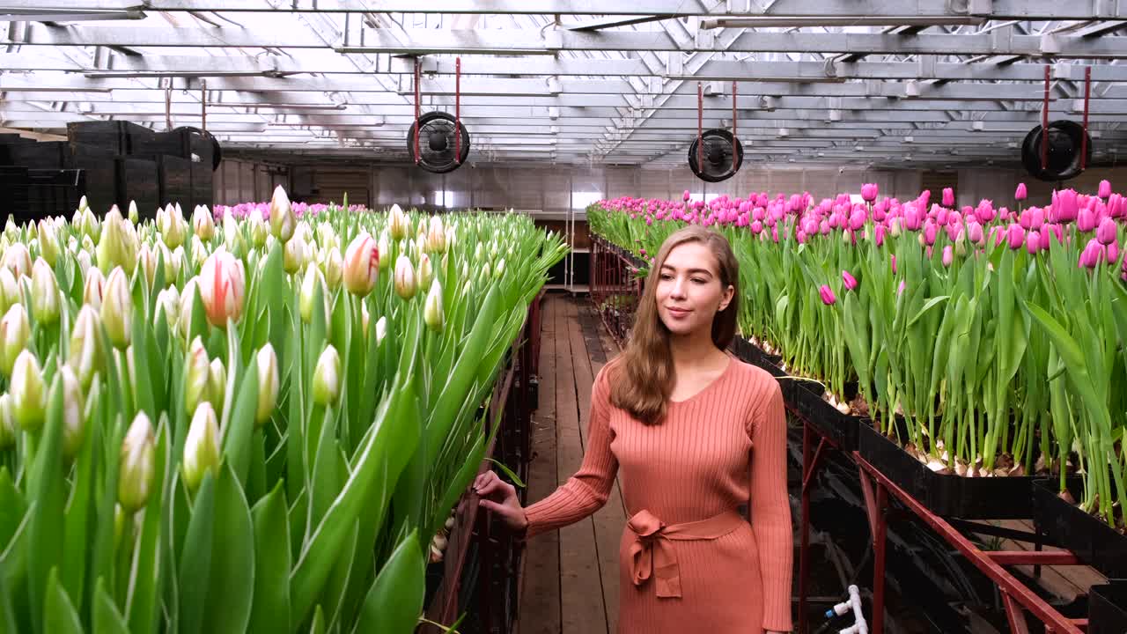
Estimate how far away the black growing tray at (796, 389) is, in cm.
237.9
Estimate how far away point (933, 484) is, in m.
1.653
